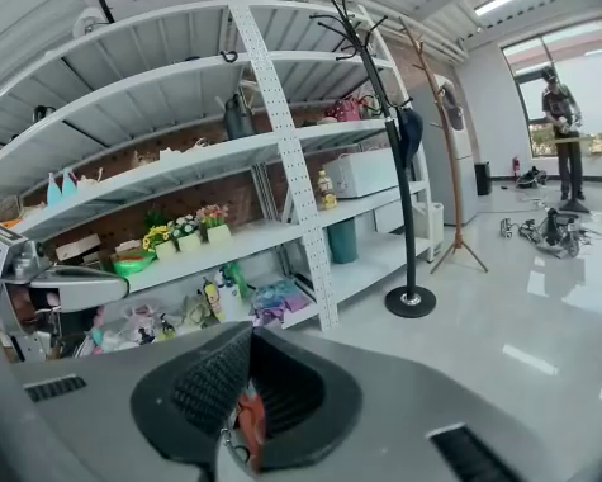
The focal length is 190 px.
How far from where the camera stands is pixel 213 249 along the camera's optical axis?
81.7 centimetres

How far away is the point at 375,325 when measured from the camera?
38.61 inches

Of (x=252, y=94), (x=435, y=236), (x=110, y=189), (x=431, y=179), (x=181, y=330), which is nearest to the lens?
(x=110, y=189)

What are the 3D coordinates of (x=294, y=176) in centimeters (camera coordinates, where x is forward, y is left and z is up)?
(81.0, 2.2, 27.9)

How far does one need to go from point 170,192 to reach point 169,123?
0.477m

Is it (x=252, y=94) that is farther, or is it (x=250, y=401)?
(x=252, y=94)

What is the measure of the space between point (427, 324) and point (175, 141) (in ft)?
6.202

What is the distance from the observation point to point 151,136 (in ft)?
3.026

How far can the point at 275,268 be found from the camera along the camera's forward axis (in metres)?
1.520

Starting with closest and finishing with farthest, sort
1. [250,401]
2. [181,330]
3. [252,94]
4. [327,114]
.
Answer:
[250,401]
[181,330]
[252,94]
[327,114]

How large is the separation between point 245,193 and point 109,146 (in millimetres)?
1049

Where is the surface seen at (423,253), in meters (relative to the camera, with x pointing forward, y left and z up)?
(1.489, -1.005, -0.101)

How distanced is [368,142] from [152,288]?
7.571 ft

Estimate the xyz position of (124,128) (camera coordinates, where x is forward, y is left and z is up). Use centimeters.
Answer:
(72.2, 101.4, 68.1)

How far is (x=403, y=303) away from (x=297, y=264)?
80.1 cm

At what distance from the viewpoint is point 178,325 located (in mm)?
932

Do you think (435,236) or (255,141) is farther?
(435,236)

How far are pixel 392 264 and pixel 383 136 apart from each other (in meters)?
1.412

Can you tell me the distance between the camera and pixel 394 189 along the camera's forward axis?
1164 millimetres

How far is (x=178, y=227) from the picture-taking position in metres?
0.828

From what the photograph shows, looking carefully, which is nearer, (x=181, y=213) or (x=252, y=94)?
(x=252, y=94)

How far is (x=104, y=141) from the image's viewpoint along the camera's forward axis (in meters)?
0.708

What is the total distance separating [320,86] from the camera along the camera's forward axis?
3.860ft
